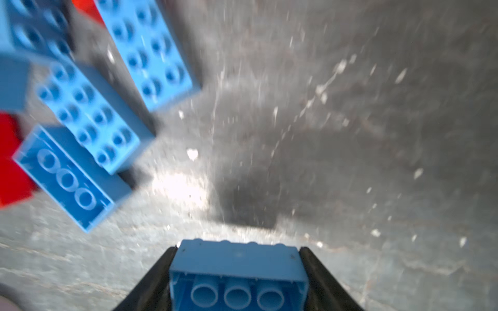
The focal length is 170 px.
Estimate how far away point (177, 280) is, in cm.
7.8
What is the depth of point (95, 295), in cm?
15.5
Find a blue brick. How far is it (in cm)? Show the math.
Location: (222, 284)
Edge pixels: (169, 275), (306, 275)
Apparent span = 306 - 169 = 137 px
Real span: about 5.8 cm
Distance from the camera = focal length * real span / apparent span = 170 * 5.8 / 137 = 7.2 cm
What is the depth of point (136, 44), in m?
0.099
